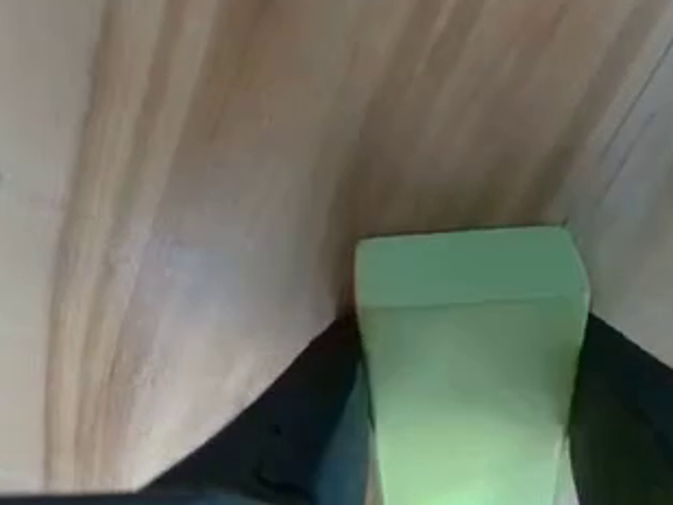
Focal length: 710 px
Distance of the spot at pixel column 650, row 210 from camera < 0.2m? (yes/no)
Yes
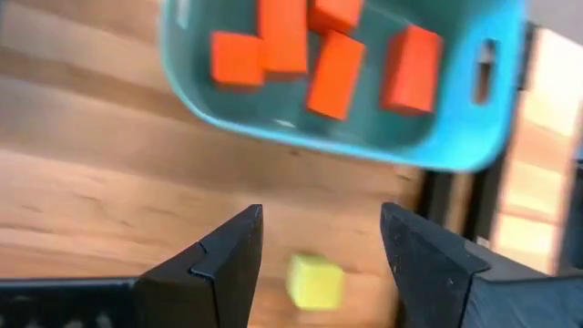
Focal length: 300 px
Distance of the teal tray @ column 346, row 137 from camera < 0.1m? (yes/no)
No
